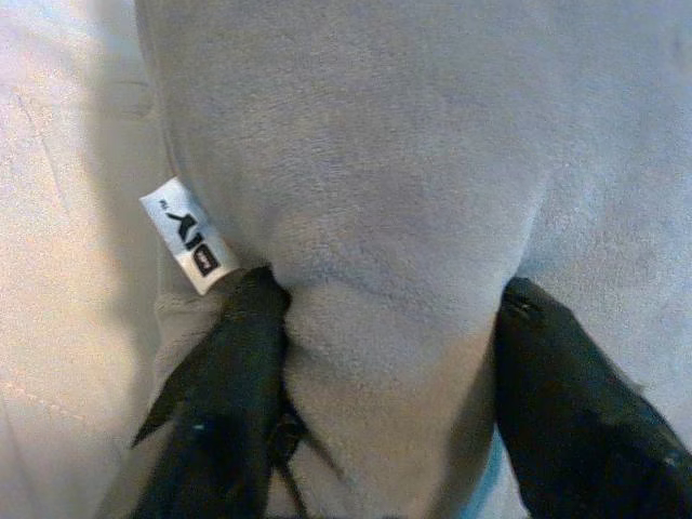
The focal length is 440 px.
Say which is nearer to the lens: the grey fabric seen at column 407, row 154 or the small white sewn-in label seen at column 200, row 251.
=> grey fabric
